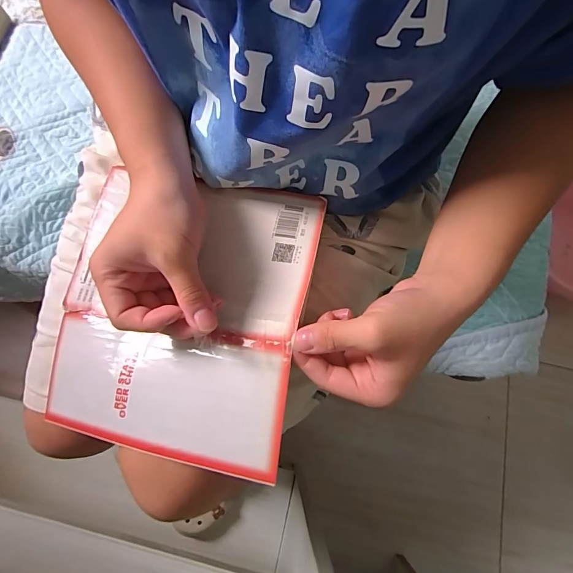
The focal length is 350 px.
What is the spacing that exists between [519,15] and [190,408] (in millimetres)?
308

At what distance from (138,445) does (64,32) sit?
1.133 feet

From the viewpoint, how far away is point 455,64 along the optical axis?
201 mm

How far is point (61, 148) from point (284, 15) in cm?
44.2

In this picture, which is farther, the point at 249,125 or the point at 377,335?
the point at 249,125

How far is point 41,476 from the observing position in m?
0.81

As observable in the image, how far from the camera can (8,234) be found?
1.476 feet

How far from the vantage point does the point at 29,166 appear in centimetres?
47.7

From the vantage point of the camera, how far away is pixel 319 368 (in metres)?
0.25

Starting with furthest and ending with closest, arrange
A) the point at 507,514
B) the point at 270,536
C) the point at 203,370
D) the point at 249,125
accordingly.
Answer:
the point at 507,514 > the point at 270,536 > the point at 203,370 > the point at 249,125

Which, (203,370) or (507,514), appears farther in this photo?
(507,514)

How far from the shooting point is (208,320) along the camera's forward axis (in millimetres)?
241

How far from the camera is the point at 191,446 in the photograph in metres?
0.25

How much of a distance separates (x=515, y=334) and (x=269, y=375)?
34.7cm

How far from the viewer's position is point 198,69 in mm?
252

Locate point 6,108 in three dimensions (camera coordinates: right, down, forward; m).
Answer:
(-0.404, -0.257, 0.500)

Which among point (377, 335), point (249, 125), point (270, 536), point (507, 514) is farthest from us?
point (507, 514)

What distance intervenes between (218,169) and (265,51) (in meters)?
0.10

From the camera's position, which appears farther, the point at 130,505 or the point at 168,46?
the point at 130,505

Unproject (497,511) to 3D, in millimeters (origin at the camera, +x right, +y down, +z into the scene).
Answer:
(491, 524, 807)

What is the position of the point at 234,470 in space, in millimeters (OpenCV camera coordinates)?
(-36, 129, 242)

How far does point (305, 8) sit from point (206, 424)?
264 mm

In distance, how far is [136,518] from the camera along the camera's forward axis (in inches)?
31.06
